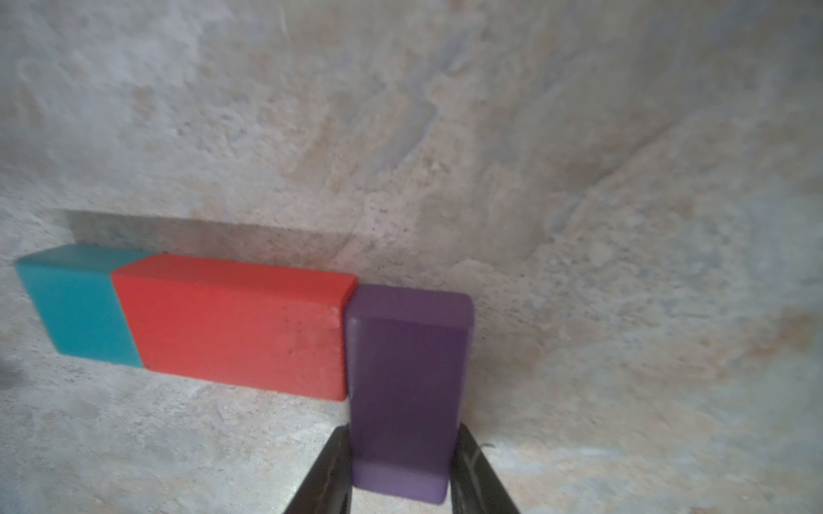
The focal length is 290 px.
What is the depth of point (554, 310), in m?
0.08
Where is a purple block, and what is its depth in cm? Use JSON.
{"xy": [401, 420], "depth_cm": 7.7}
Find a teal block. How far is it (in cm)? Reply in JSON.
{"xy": [67, 273], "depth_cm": 7.5}
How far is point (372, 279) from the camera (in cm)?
8.1
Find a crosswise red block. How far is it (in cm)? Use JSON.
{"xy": [227, 322], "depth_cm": 7.3}
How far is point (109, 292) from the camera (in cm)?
7.5
